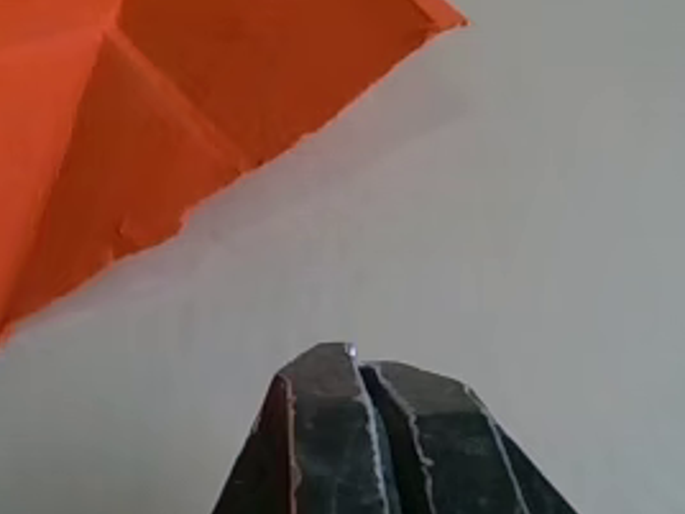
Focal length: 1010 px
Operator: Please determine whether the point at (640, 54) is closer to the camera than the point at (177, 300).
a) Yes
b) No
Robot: b
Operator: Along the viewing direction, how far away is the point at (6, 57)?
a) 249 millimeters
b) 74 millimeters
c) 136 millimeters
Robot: c
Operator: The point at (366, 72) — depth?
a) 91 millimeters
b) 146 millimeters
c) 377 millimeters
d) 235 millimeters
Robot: b
